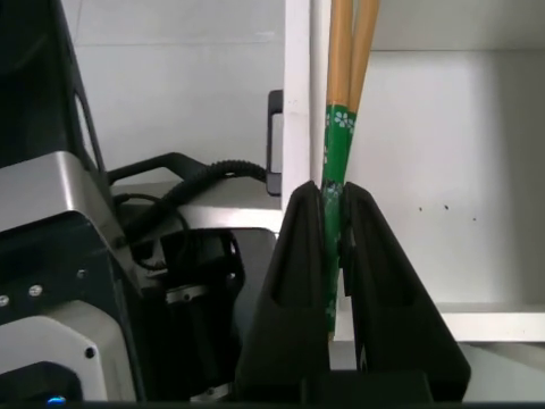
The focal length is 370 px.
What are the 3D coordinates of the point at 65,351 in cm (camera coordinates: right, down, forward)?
(-14.2, 10.1, 26.6)

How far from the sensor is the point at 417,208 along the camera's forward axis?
377mm

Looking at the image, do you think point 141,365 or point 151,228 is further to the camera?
point 151,228

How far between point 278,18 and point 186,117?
32.4cm

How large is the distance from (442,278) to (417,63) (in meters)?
0.242

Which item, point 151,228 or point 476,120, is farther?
point 151,228

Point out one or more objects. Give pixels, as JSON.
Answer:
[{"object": "sticks", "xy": [343, 102]}]

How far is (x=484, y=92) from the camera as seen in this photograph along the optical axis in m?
0.389

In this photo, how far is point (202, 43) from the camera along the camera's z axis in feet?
2.967

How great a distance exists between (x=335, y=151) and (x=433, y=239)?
11.53 inches

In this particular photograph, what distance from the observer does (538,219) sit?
35.3 cm

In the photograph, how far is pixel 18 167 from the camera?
291 millimetres

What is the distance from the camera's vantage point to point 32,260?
0.293 meters

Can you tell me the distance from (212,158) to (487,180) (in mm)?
597

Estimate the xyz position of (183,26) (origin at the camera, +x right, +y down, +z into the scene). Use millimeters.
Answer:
(-217, -435, 922)

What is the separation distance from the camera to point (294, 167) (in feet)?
0.744

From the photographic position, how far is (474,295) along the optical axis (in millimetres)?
349

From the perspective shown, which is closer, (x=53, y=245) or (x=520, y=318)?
(x=520, y=318)
